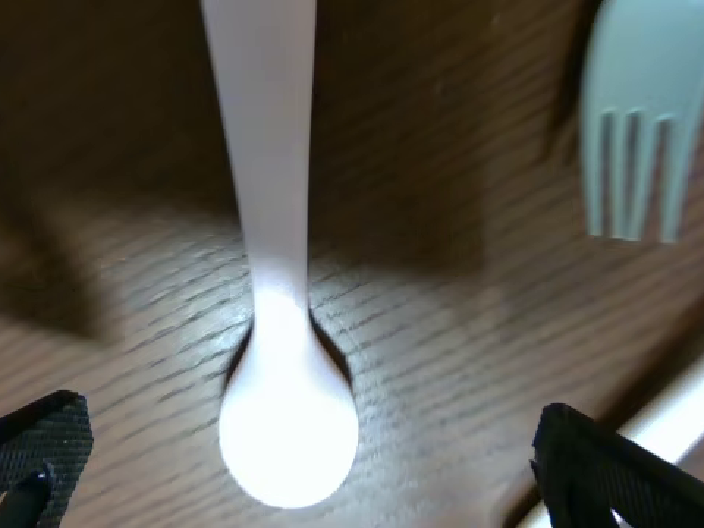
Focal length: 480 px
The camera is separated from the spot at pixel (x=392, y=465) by 12.9 cm.
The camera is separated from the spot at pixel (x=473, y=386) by 12.3 cm.
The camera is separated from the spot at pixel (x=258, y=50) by 8.8 cm.
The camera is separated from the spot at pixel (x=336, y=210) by 10.2 cm.
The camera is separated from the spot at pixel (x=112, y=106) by 8.8 cm.
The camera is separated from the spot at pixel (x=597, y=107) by 10.0 cm.
